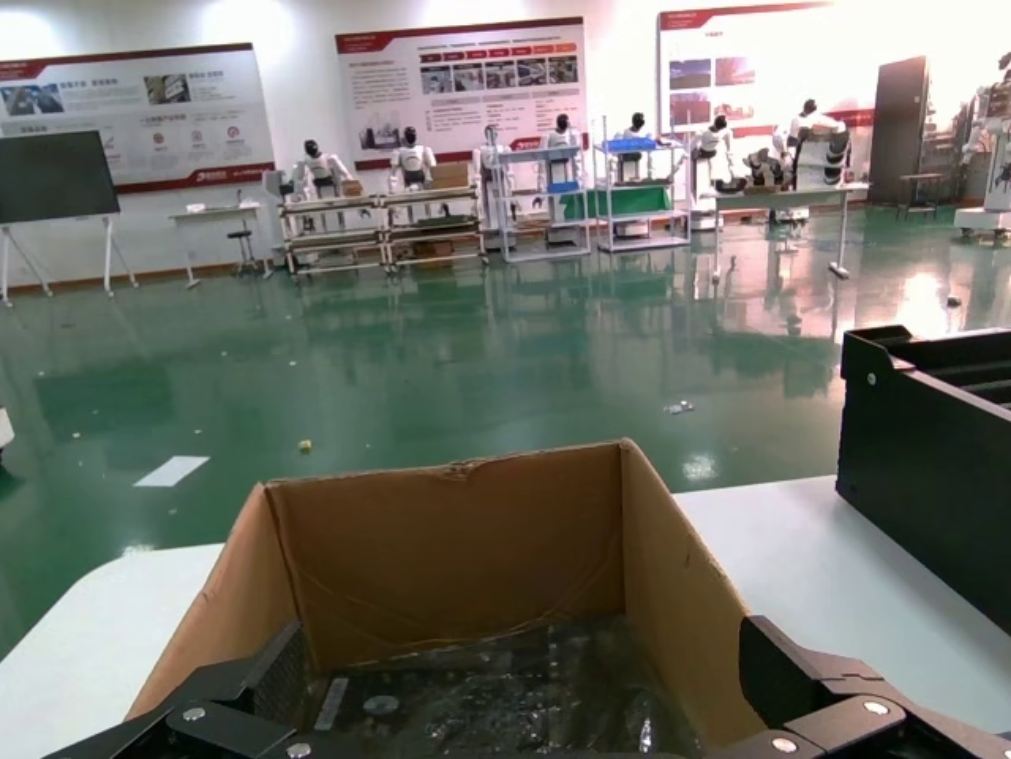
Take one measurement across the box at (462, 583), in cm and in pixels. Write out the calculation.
Actual size: about 25.8 cm
Edges: (214, 569), (739, 599)
Size in pixels = sqrt((739 - 214)^2 + (599 - 569)^2) = 526 px
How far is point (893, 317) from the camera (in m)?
3.745
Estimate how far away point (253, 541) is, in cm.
36.4
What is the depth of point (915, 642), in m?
0.423
